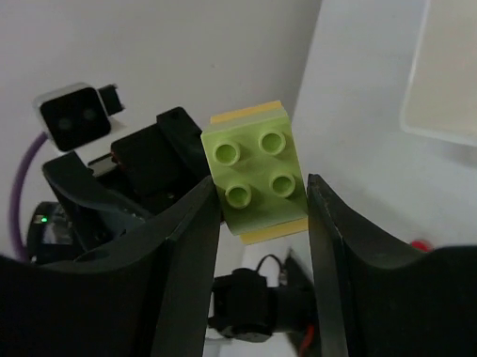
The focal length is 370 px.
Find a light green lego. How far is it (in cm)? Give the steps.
Location: (250, 149)
Edges: (215, 182), (297, 161)
Apparent size = √((297 - 215)² + (182 - 161)²) = 85 px
True size ≈ 3.0 cm
Distance from the camera = focal length · true size / apparent size = 370 · 3.0 / 85 = 13.1 cm
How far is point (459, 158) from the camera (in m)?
0.362
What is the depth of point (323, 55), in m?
0.679
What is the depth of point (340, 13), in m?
0.648
